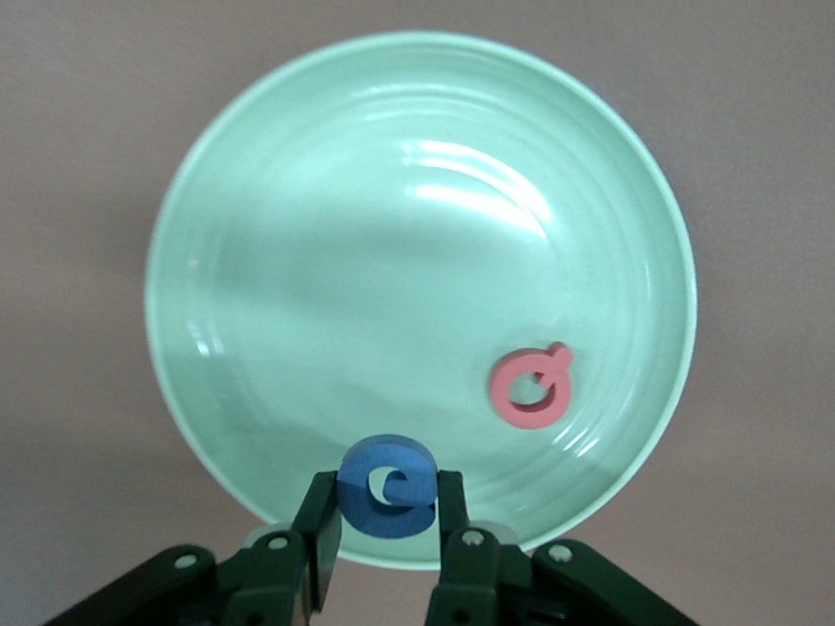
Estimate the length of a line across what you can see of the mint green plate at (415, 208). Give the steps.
Physical size ≈ 19.4 cm
Opposite edges: (150, 255), (694, 313)
Size in the image = √((694 - 150)² + (313 - 255)²) = 547 px
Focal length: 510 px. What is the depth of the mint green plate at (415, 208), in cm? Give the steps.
Distance from the camera = focal length × physical size / size in the image = 510 × 19.4 / 547 = 18.1 cm
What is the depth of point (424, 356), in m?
0.206
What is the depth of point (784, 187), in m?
0.190
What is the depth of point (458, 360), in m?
0.206
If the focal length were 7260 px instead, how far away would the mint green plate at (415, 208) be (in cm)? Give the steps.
Distance from the camera = focal length × physical size / size in the image = 7260 × 19.4 / 547 = 257.5 cm
